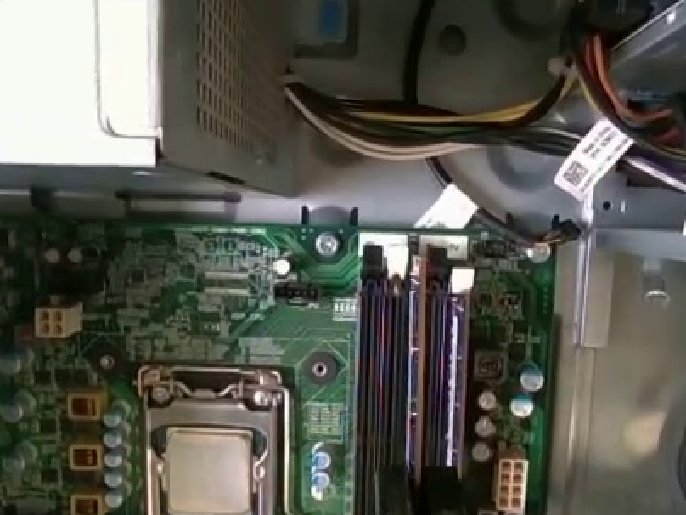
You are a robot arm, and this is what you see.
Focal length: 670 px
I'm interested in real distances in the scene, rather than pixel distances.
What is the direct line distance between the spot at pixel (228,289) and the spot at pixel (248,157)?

Straight line: 4 in.

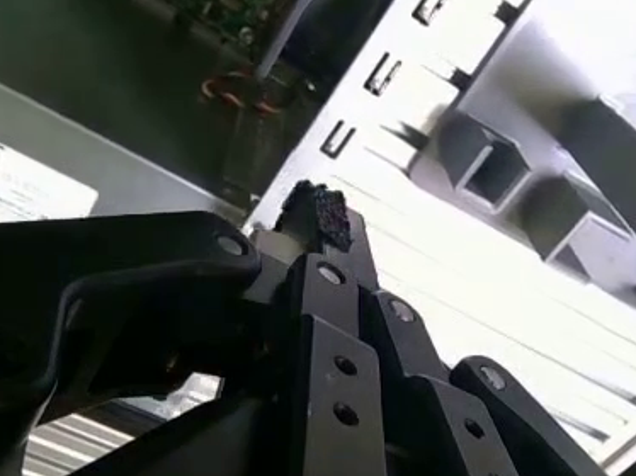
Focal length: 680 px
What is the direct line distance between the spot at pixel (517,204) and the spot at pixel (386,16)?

Straight line: 10 in.

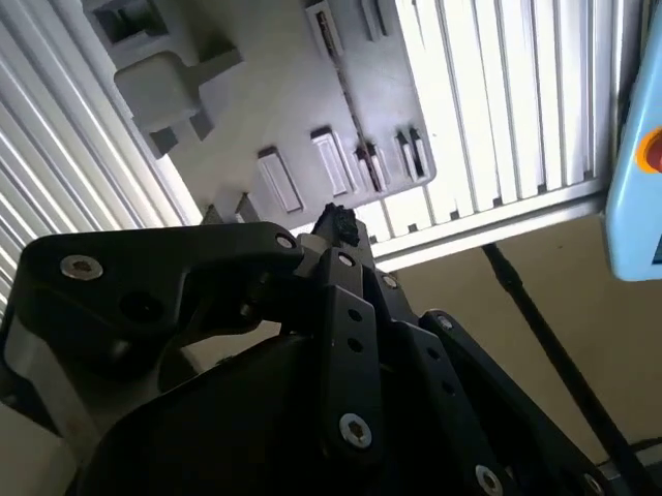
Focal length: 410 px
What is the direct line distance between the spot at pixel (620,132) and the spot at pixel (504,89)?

Straight line: 4 in.

